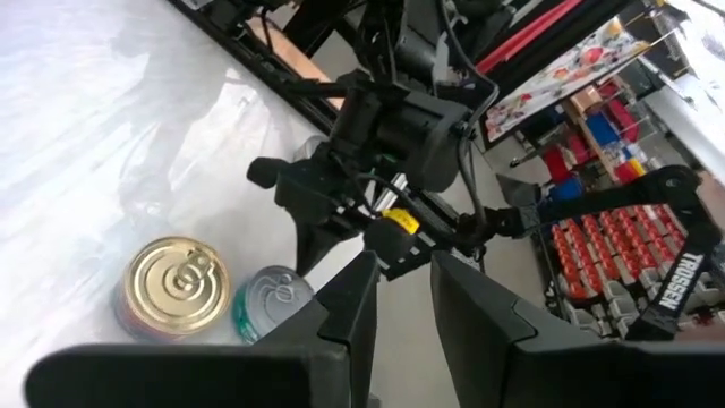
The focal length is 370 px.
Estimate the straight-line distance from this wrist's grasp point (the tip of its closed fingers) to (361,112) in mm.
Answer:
252

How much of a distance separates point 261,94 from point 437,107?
14.31 inches

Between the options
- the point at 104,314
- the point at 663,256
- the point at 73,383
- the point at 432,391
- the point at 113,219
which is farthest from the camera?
the point at 663,256

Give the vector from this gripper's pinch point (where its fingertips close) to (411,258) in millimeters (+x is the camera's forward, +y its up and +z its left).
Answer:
(702, -94, -92)

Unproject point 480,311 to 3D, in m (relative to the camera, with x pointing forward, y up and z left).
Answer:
(0.069, -0.019, -0.022)

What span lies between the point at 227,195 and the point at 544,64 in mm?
470

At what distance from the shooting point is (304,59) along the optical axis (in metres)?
0.723

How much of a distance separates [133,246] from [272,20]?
0.510m

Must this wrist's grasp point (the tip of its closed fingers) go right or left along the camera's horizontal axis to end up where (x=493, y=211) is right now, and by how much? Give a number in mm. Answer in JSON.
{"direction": "right", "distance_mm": 250}

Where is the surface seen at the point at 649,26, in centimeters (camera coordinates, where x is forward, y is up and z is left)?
(460.3, 229.6, -360.4)

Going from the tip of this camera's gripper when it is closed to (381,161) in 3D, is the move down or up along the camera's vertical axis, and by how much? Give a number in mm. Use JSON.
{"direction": "up", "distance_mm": 63}

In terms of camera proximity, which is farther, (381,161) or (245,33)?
(245,33)

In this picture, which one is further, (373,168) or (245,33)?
(245,33)

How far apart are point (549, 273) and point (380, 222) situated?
12.137 feet

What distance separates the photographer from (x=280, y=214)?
0.480 meters

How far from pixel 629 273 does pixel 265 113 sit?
3.472 meters

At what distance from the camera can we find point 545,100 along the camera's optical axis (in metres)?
3.734

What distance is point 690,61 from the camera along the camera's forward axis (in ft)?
14.221

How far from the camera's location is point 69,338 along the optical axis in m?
0.271

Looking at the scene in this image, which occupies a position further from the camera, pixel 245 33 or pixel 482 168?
pixel 482 168

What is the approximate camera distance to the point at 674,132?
171.04 inches

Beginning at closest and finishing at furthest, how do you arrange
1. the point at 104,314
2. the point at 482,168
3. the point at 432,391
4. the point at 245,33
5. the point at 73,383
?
the point at 73,383 < the point at 104,314 < the point at 245,33 < the point at 432,391 < the point at 482,168

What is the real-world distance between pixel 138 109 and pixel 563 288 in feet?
12.174

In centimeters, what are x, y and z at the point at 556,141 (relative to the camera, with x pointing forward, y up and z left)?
(466.4, 85.2, -244.5)

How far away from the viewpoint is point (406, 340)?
6.021ft

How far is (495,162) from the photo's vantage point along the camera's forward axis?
4.455 m

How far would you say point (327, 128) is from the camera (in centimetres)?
64.6
